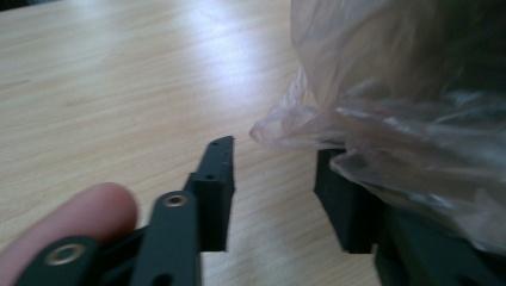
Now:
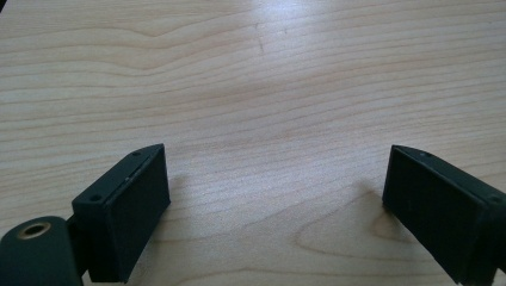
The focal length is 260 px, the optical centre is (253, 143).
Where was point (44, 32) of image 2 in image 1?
out of view
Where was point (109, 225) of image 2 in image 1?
on the gripper
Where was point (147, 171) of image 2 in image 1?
on the gripper
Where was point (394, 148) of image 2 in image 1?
on the gripper
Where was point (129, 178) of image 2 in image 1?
on the gripper
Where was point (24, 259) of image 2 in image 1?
on the gripper
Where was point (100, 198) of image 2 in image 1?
on the gripper
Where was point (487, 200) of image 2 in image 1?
on the gripper
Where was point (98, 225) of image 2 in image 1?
on the gripper
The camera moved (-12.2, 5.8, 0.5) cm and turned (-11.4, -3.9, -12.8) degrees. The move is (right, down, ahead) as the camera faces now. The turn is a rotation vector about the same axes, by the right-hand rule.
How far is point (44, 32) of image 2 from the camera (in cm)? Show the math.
Same point in image 1: out of view, so can't triangulate
Depth ≈ 14.6 cm
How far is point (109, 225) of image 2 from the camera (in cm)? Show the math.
Same point in image 1: it moves with the camera, so can't triangulate
Depth ≈ 5.9 cm
